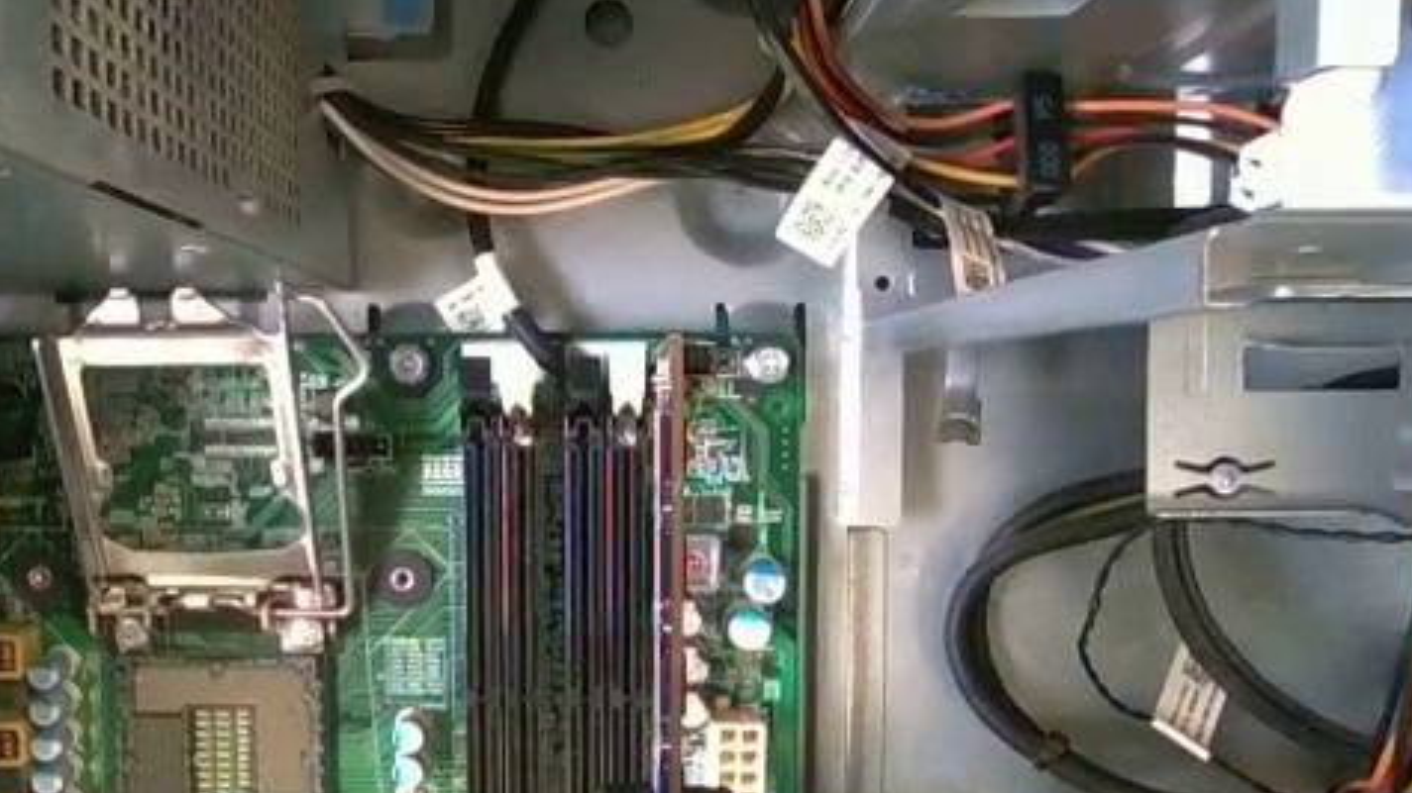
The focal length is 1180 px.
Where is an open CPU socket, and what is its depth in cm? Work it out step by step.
Pixel: (221, 746)
Edges: (129, 757), (319, 757)
Size in the image = 319 - 129 = 190 px
Actual size ≈ 3.9 cm
Depth = focal length · actual size / size in the image = 1180 · 3.9 / 190 = 24.2 cm
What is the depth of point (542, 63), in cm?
24.2
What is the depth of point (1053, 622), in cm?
25.2
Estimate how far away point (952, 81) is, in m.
0.216
